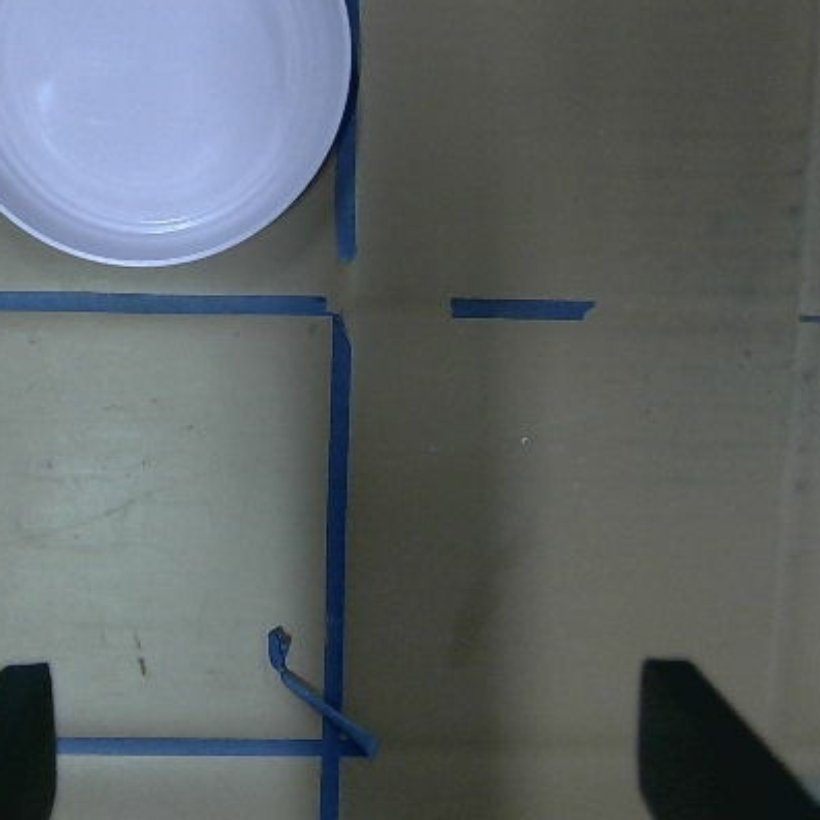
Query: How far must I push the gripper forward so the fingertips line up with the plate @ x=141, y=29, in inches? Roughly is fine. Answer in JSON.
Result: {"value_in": 13}
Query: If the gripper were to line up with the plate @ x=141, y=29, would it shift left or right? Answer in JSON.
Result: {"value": "left"}
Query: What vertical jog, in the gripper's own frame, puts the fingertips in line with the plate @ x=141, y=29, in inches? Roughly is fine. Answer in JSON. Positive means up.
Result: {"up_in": 7}
